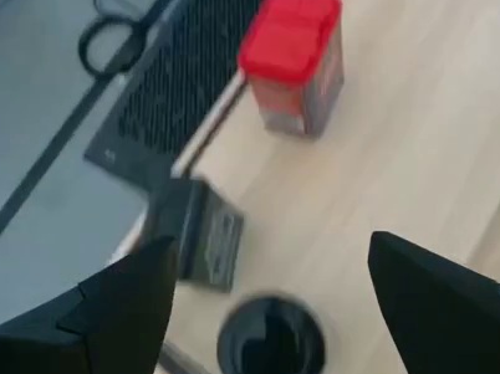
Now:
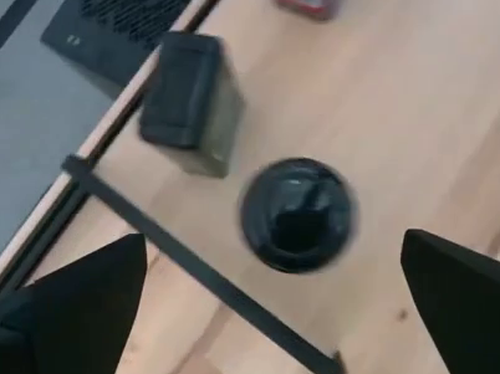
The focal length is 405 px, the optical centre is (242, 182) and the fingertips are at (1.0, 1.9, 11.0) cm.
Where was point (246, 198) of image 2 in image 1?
[222, 330]
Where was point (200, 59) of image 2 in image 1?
[188, 201]
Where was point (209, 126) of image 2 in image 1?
[202, 251]
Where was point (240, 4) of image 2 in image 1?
[236, 132]
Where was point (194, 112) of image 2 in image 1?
[185, 245]
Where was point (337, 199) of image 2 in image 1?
[305, 330]
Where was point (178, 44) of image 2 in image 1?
[169, 188]
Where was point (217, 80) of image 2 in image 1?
[205, 215]
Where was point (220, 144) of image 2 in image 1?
[218, 262]
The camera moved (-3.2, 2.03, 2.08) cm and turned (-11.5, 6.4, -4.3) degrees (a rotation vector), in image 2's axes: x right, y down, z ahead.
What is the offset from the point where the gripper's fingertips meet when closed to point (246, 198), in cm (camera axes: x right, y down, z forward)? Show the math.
Match in image 1: (222, 330)
Lens distortion: small
Corrected for the turn = (222, 330) rotated by (11.5, -6.4, 4.3) degrees = (171, 241)
Disparity in x = 171 − 246 = -75 px
Pixels from centre = 171 − 242 = -71 px
Depth = (focal length × move right − pixels from centre × move ahead) / disparity = (405 × (-3.2) − (-71) × 2.08) / (-75) = (-1296 − (-147.68)) / (-75) = -1148.32 / (-75) = 15.3 cm
Right of the camera = (x − centre x) × depth / focal length = (246 − 242) × 15.3 / 405 = 0.2 cm
Down from the camera = (y − centre y) × depth / focal length = (198 − 182) × 15.3 / 405 = 0.6 cm
From the fingertips = (right, down, depth) − fingertips = (0.2, 0.6, 15.3) − (1.0, 1.9, 11.0) = (-0.8, -1.3, 4.3) cm
Is that point where the fingertips would close? no
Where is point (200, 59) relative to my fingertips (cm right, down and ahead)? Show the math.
Match in image 1: (188, 201)
Lens distortion: small
Corrected for the turn = (188, 201) rotated by (11.5, -6.4, 4.3) degrees = (142, 113)
Disparity in x = 142 − 200 = -58 px
Pixels from centre = 142 − 242 = -100 px
Depth = (focal length × move right − pixels from centre × move ahead) / disparity = (405 × (-3.2) − (-100) × 2.08) / (-58) = (-1296 − (-208)) / (-58) = -1088 / (-58) = 18.8 cm
Right of the camera = (x − centre x) × depth / focal length = (200 − 242) × 18.8 / 405 = -1.9 cm
Down from the camera = (y − centre y) × depth / focal length = (59 − 182) × 18.8 / 405 = -5.7 cm
From the fingertips = (right, down, depth) − fingertips = (-1.9, -5.7, 18.8) − (1.0, 1.9, 11.0) = (-2.9, -7.6, 7.8) cm
Is that point where the fingertips would close? no
